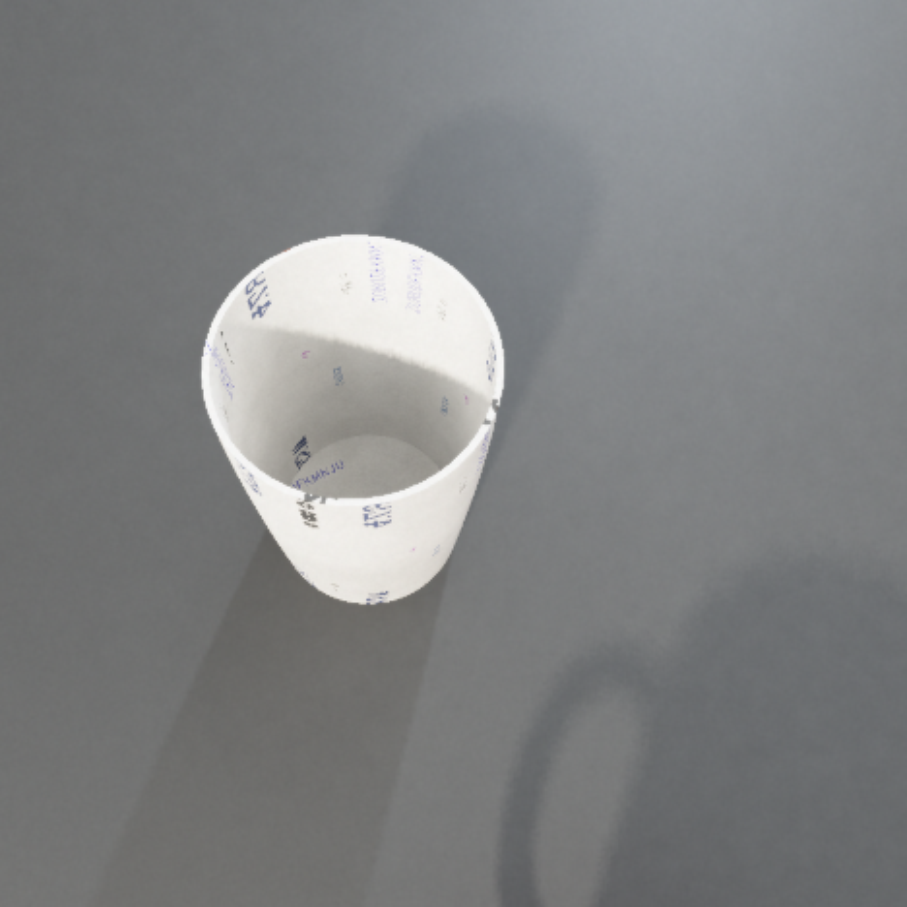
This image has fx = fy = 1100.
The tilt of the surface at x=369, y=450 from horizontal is 0°.
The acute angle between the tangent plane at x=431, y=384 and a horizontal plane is 86°.
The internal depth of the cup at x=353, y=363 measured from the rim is 11 centimeters.
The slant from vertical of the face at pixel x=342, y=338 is 3°.
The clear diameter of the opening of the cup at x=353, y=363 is 7 centimeters.
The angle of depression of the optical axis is 68°.
